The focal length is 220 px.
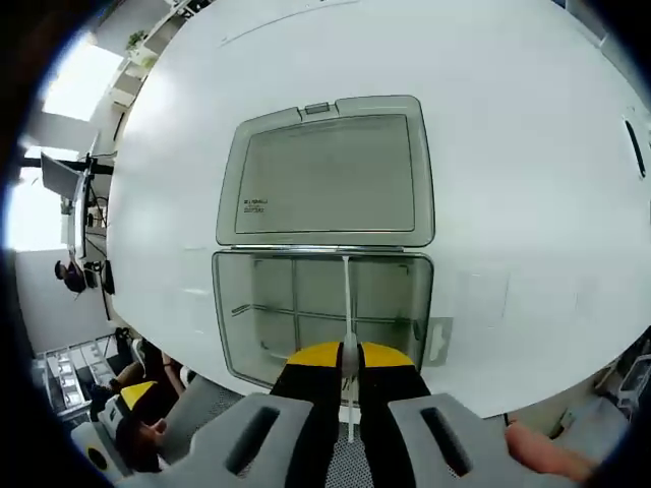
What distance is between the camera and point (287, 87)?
0.595ft

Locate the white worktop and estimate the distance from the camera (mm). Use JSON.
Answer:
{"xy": [509, 153], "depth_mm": 137}

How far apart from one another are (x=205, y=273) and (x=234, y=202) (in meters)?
0.11

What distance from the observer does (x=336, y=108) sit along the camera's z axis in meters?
0.15

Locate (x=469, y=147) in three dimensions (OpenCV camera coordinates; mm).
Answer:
(108, -85, 147)

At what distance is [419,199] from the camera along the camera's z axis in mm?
130

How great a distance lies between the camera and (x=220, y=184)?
0.664 feet

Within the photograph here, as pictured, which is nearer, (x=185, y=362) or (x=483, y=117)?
(x=483, y=117)

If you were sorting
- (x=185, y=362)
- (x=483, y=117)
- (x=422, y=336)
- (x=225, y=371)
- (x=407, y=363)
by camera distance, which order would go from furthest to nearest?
1. (x=185, y=362)
2. (x=225, y=371)
3. (x=483, y=117)
4. (x=422, y=336)
5. (x=407, y=363)

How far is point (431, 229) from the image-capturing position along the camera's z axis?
0.12 m

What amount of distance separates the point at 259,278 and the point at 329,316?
0.246 ft

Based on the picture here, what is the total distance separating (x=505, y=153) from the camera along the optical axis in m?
0.14

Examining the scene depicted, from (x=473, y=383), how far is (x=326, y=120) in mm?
278

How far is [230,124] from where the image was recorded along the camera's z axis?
199 mm

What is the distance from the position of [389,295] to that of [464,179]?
4.51 inches

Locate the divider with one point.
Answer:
[347, 305]

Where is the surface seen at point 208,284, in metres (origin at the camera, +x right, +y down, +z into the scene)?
(-0.157, 0.043, 0.211)

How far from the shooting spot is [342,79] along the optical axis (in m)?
0.17

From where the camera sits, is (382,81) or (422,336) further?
(382,81)

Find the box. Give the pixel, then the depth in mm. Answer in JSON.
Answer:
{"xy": [322, 310], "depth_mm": 179}
